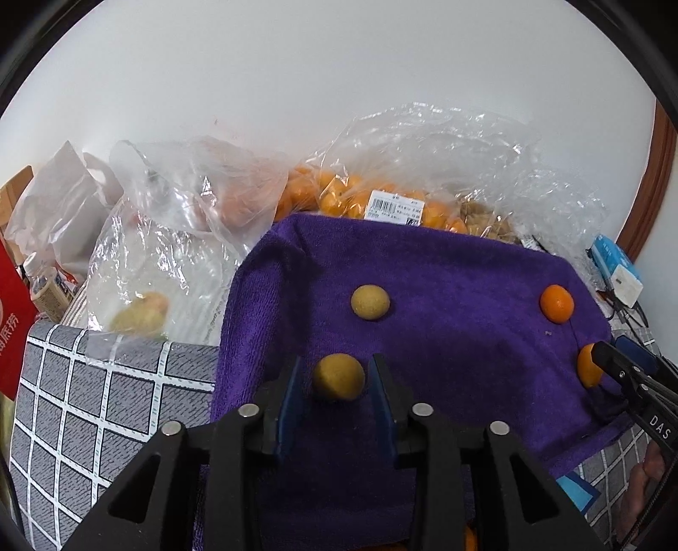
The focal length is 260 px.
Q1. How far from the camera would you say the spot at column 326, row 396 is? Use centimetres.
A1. 12.5 cm.

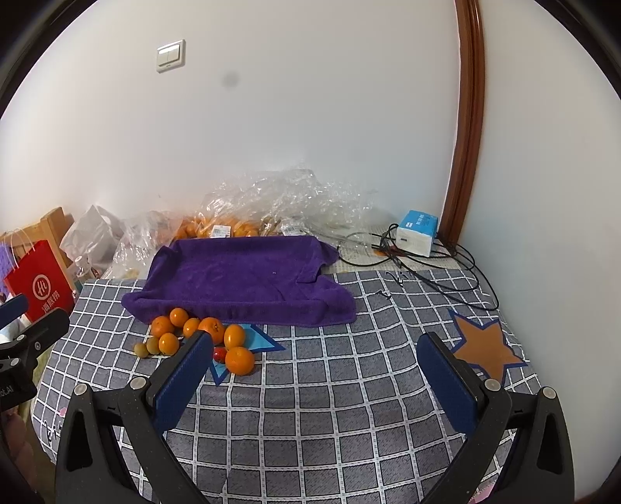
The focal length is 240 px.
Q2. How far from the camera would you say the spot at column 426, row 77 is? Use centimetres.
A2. 43.1 cm.

